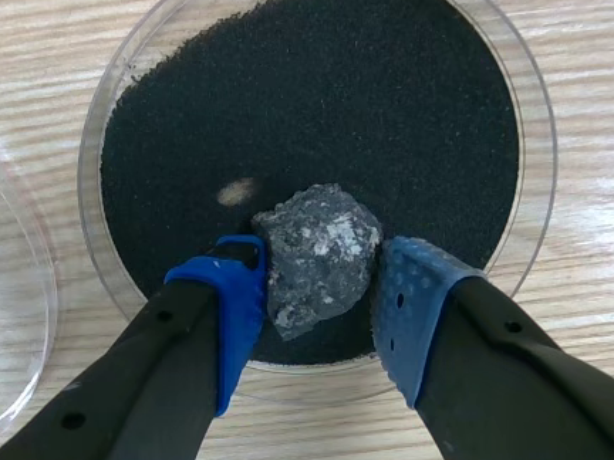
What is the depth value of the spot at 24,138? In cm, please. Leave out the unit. 11.6
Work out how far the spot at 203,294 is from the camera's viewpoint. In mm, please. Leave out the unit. 115
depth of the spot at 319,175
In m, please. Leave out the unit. 0.125
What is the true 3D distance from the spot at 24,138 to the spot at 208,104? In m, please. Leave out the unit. 0.040
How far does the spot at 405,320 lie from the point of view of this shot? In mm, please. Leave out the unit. 136
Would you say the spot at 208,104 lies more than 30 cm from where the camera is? no
